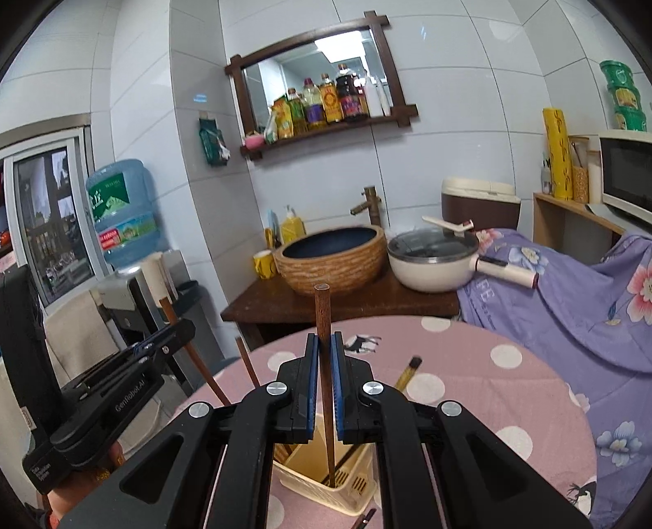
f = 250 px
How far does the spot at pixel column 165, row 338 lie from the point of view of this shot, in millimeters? 151
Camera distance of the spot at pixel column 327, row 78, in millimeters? 829
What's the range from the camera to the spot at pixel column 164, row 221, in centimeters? 86.0
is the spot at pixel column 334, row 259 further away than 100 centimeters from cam No.
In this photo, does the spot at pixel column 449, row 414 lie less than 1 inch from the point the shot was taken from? No.
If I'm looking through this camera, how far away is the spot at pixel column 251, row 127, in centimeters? 101.7
